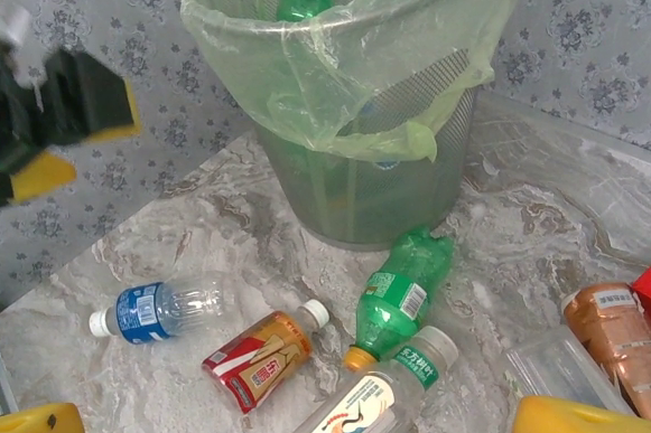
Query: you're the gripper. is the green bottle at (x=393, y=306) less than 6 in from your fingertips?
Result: no
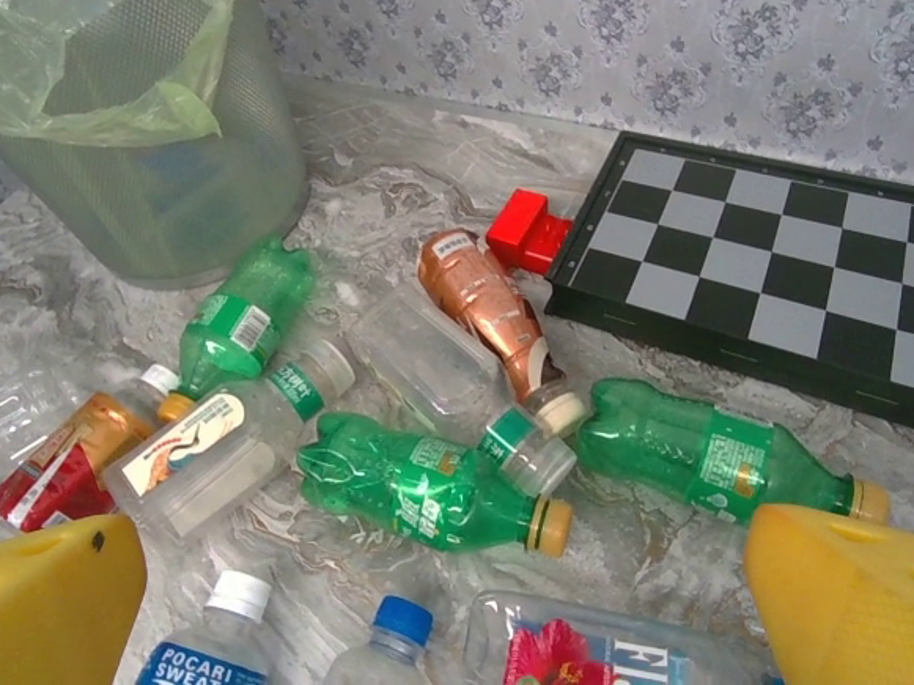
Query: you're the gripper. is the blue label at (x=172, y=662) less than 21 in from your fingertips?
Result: yes
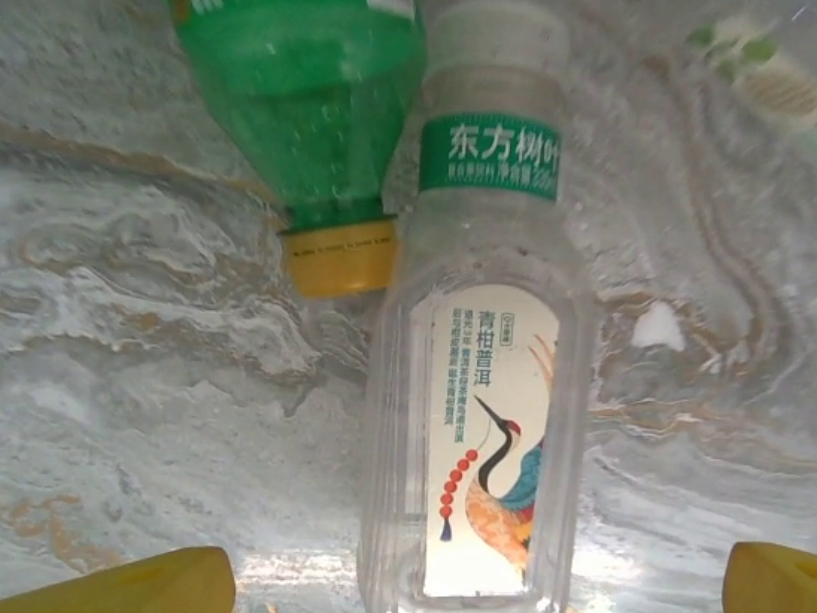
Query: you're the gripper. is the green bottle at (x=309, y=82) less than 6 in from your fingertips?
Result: yes
